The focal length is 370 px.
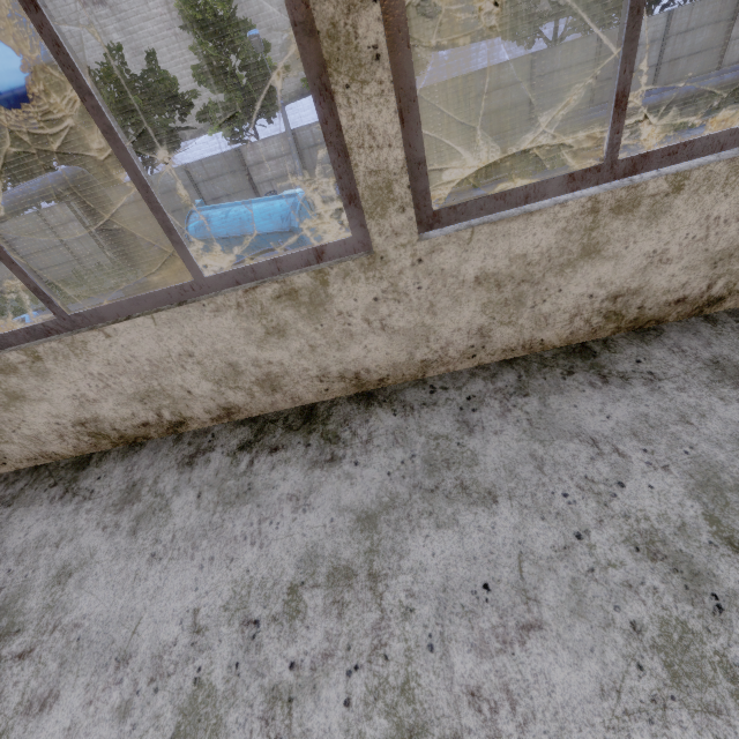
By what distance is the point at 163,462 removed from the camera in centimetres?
215

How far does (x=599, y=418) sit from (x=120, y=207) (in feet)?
82.0

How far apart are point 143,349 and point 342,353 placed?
1.00 meters

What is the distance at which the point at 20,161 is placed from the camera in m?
23.5

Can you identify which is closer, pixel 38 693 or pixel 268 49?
pixel 38 693

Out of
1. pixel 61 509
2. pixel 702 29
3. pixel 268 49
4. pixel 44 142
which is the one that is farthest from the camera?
pixel 268 49

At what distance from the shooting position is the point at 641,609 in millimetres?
1154

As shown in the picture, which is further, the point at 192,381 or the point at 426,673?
the point at 192,381

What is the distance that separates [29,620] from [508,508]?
84.4 inches

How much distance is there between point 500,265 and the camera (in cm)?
169

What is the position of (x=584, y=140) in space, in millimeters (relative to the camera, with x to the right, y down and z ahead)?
(9999, -10642, 17156)

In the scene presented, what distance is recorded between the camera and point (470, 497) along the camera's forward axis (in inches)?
61.0

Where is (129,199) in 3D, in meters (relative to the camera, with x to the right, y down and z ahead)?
(-12.79, -9.09, 19.72)

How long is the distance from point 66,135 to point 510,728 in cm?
2964

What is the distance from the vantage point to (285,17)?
6806 cm

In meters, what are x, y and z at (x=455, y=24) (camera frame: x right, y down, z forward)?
(16.41, -65.76, 70.50)

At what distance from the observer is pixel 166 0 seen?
58.6m

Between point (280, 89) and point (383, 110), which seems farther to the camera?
point (280, 89)

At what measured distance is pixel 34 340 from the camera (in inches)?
71.8

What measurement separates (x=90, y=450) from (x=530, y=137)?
1978 cm

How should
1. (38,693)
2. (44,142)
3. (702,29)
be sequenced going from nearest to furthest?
(38,693)
(702,29)
(44,142)

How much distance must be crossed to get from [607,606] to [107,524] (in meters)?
2.25

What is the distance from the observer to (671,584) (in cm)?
118
